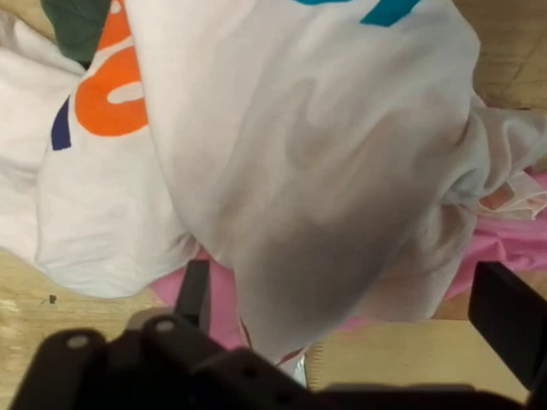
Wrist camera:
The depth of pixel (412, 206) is 18.6cm.
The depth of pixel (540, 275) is 34.4cm.
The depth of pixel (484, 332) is 15.6cm.
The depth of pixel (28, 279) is 30.5cm.
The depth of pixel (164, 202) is 23.4cm.
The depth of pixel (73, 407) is 8.6cm.
